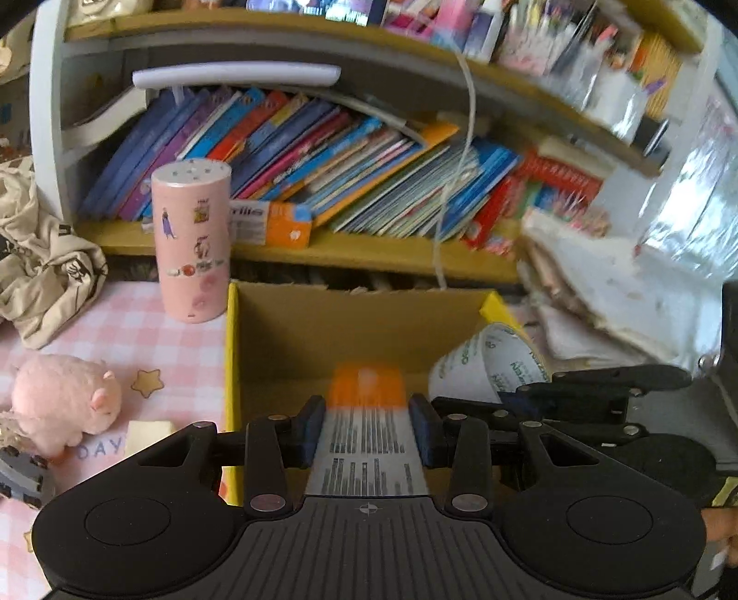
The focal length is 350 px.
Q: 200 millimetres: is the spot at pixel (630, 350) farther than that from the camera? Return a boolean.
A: true
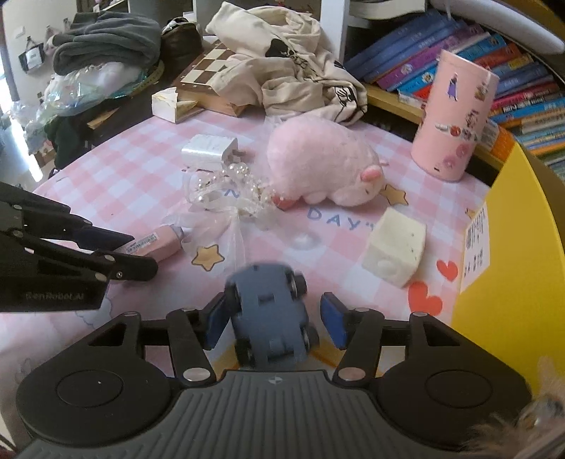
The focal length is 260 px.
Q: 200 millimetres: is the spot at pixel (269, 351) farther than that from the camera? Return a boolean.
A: false
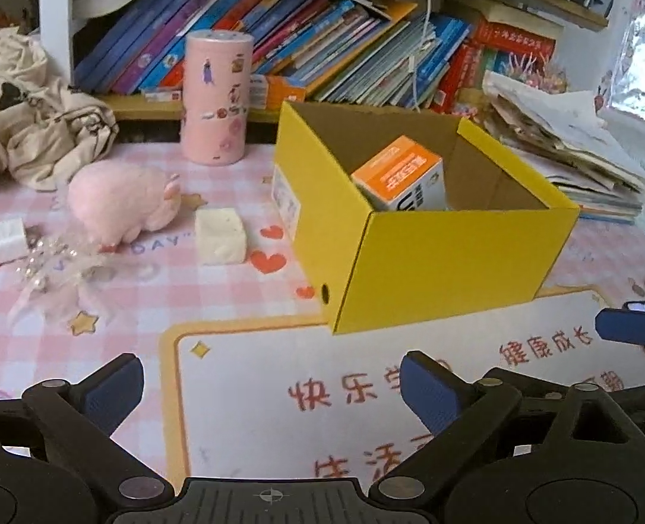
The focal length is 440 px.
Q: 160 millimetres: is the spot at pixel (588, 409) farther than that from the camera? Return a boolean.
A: false
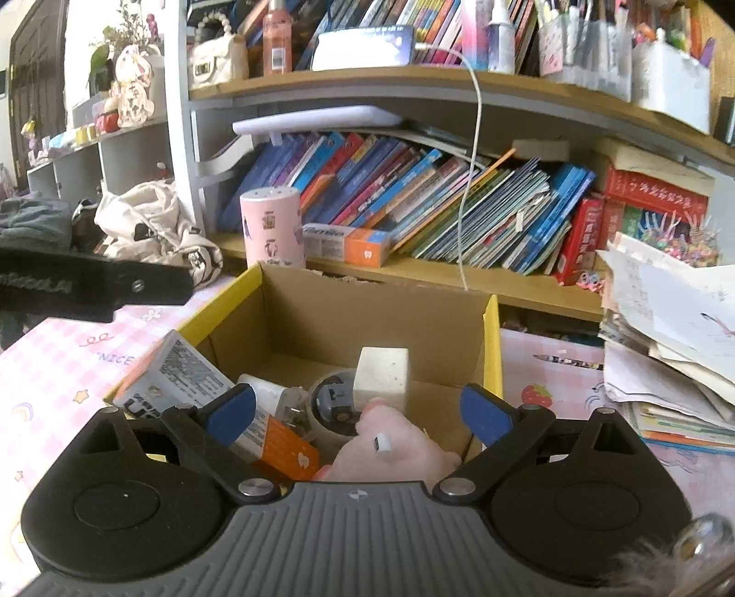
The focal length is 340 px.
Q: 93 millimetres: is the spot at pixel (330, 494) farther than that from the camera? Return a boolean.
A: false
